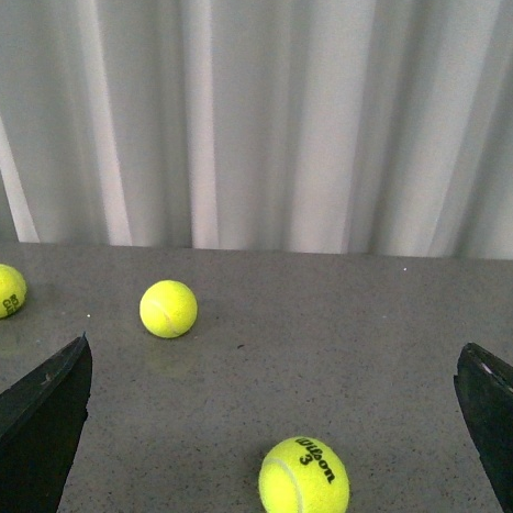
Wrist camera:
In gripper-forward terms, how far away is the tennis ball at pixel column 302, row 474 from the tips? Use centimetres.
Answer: Around 11.7 centimeters forward.
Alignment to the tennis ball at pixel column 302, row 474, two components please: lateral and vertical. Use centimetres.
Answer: Slide 4.3 centimeters right and 22.5 centimeters down.
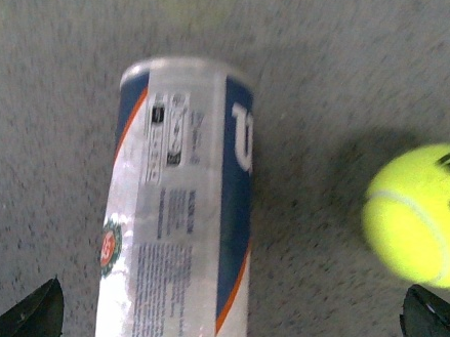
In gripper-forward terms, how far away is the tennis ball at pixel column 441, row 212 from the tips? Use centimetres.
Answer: Around 7.1 centimeters forward.
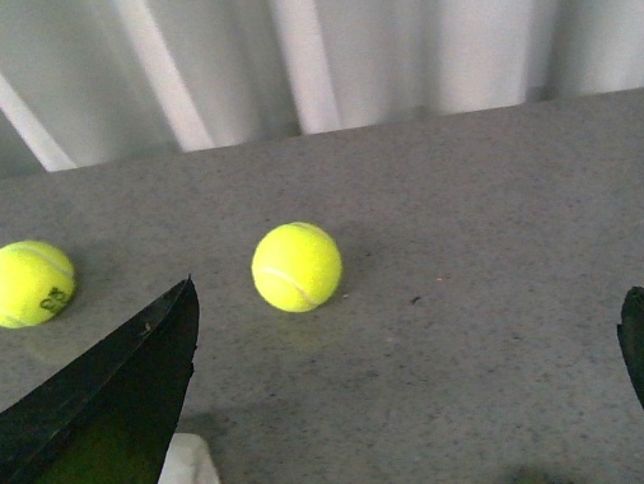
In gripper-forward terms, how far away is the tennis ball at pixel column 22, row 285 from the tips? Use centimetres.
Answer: Around 22.2 centimeters forward.
